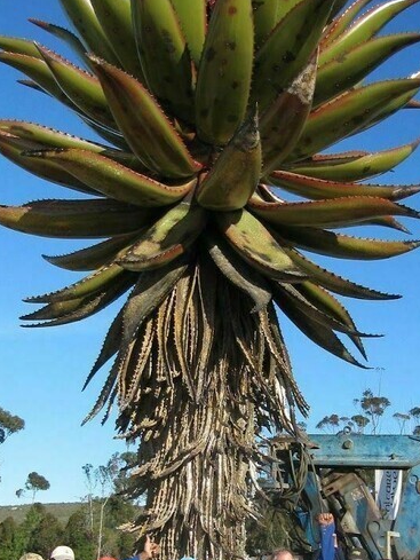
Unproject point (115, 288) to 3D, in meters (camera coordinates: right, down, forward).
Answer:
(-0.70, 0.06, 7.84)

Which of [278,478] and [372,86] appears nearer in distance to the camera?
[372,86]

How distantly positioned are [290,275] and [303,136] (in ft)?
3.74

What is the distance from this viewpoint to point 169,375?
24.7ft

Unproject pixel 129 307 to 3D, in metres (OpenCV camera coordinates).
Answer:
(-0.55, 0.19, 7.28)

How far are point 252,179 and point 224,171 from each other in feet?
0.61

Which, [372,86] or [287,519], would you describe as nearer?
[372,86]

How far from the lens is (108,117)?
7956 mm

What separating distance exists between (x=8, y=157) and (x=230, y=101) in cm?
164

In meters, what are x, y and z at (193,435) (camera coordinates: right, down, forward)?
(-0.12, 1.16, 7.72)

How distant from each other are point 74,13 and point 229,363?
2.82 m

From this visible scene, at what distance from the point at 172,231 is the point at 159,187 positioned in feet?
1.02

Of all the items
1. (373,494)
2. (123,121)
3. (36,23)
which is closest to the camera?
(123,121)

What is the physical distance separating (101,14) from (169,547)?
3971mm

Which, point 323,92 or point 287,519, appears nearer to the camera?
point 323,92

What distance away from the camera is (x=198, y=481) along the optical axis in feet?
25.4

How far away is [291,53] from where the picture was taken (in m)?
7.08

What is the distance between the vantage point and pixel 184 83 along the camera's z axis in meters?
7.50

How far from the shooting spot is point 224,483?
7768 mm

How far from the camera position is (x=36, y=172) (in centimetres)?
767

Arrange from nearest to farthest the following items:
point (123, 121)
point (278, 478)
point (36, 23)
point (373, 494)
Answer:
point (123, 121) → point (36, 23) → point (278, 478) → point (373, 494)

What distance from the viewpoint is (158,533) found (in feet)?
26.0

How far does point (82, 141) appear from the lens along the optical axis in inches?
303
